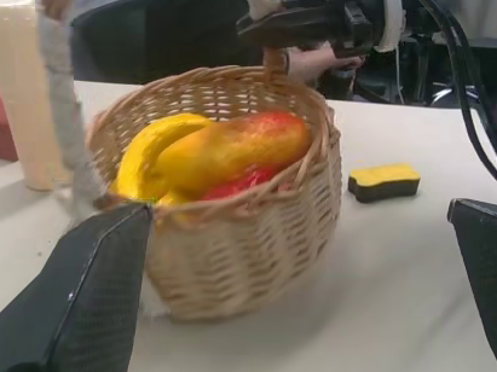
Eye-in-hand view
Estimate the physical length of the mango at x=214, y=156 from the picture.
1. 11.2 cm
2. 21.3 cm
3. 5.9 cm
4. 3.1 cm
1.

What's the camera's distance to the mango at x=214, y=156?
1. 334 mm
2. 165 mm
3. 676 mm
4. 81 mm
1.

